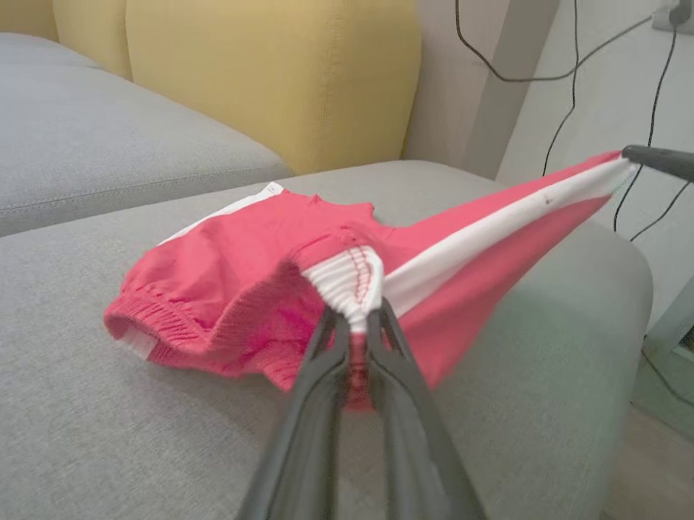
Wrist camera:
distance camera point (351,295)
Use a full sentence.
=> The camera is separated from point (351,295) by 9.3cm.
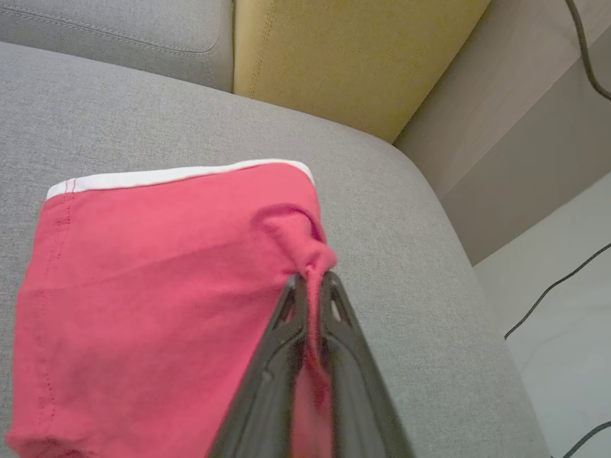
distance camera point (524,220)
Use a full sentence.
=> The camera is separated from point (524,220) by 55.1cm.
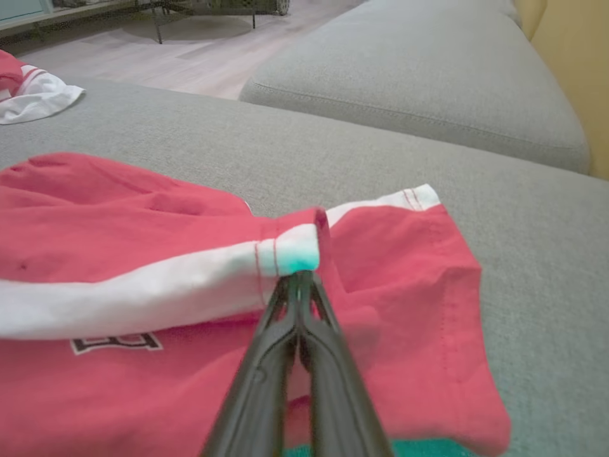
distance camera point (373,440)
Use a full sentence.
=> The camera is separated from point (373,440) by 5.3cm.
